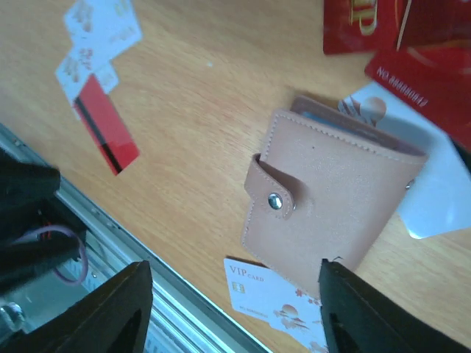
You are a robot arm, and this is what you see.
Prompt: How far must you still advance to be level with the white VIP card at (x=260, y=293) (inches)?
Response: Roughly 3.8 in.

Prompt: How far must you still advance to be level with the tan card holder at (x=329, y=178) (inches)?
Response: Roughly 2.6 in.

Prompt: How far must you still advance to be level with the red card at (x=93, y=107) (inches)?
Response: Roughly 8.0 in.

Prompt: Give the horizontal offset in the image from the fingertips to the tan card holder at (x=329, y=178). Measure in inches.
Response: 1.9 in to the right.

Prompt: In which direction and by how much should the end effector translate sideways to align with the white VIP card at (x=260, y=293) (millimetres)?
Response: 21 mm to the right.

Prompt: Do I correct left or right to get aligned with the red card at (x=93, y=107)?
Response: Left.

